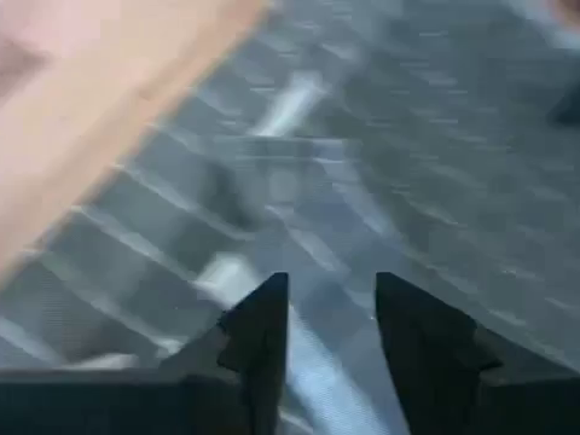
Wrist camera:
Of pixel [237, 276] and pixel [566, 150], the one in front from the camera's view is pixel [237, 276].
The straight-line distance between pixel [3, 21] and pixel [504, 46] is 12.4 inches.
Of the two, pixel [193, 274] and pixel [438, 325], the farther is pixel [193, 274].
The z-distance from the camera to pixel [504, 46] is 10.9 inches.
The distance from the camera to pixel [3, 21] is 8.3 inches.
